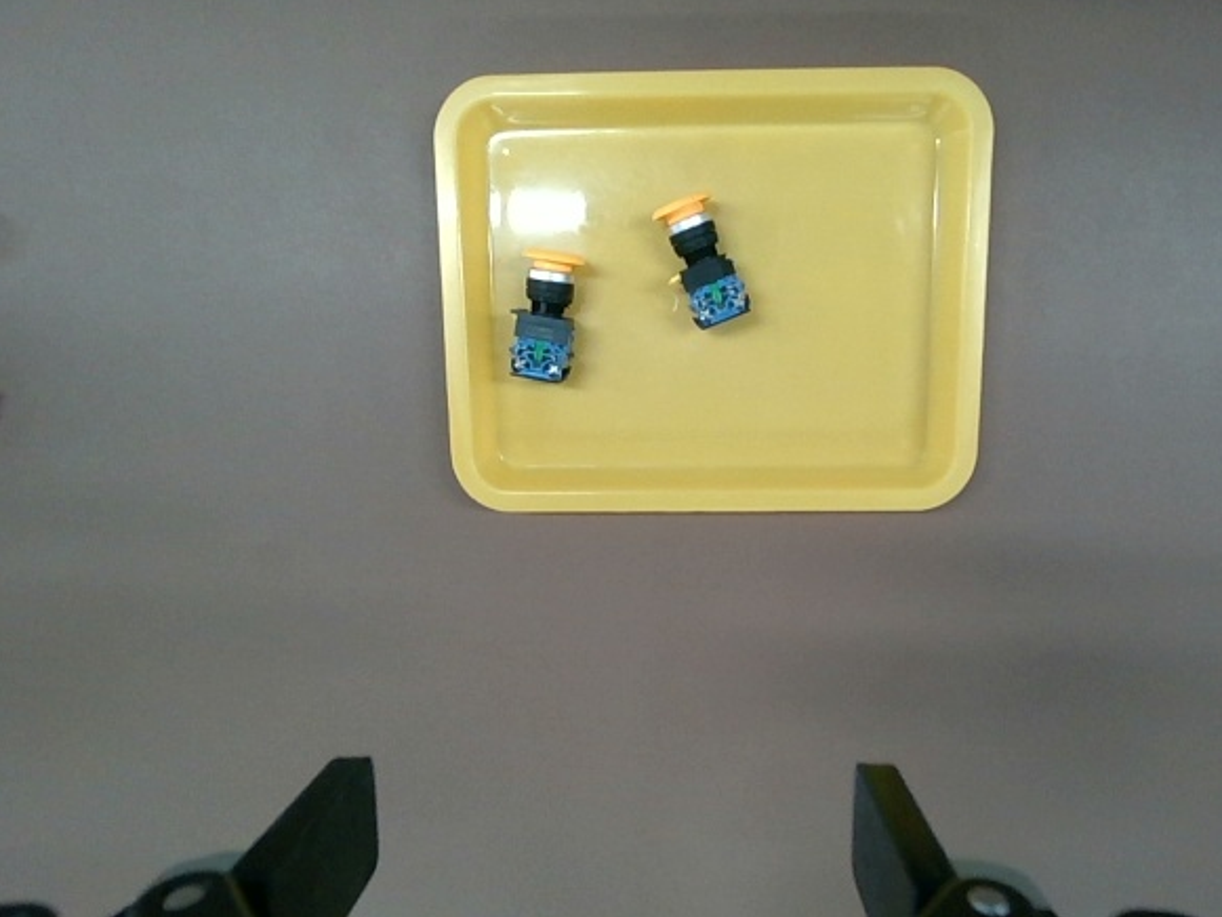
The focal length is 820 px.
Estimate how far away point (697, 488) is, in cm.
53.1
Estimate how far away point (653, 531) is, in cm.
55.3
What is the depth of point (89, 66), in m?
0.515
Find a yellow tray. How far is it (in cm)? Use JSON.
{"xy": [831, 398], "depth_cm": 53.6}
